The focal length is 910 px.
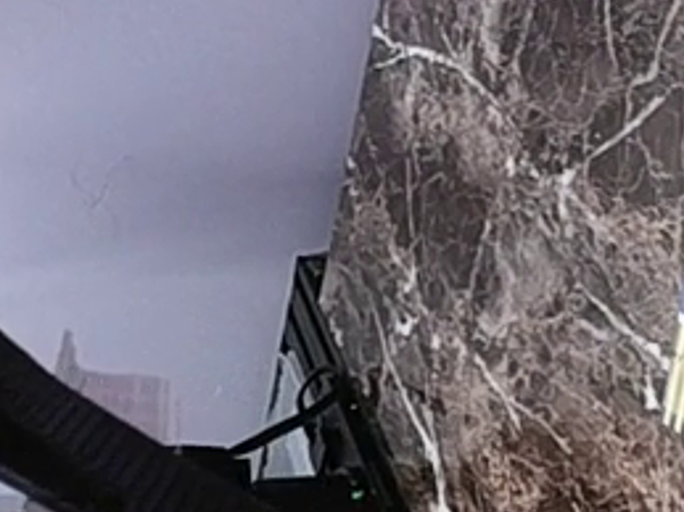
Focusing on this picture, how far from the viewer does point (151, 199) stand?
594 mm

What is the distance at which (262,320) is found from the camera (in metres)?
0.672

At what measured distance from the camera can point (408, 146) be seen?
462 millimetres

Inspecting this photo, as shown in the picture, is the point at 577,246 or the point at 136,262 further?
the point at 136,262

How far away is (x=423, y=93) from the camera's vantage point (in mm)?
445

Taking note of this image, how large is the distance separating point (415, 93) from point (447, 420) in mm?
164

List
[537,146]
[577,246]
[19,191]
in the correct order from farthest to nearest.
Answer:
1. [19,191]
2. [537,146]
3. [577,246]

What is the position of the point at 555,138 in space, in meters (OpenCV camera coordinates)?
(0.080, -0.044, 0.331)

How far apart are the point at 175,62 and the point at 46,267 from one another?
173mm

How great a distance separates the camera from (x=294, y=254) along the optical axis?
644 millimetres

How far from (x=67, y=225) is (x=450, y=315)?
29.6 centimetres

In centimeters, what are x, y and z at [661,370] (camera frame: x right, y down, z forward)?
(10.0, 3.6, 27.0)

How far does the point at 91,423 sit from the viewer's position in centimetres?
9.1

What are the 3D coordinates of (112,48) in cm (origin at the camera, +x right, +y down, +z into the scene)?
(-14.0, -12.6, 53.0)

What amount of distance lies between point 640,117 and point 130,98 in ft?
1.176

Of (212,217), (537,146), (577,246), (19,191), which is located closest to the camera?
(577,246)

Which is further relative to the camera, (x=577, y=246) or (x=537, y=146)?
(x=537, y=146)

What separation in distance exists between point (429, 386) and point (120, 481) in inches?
14.23

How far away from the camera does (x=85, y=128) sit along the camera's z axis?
55.5cm

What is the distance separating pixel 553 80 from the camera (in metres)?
0.332

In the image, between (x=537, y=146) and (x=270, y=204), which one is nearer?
(x=537, y=146)

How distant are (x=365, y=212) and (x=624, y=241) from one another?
0.244 metres

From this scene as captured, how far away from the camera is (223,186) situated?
23.70 inches
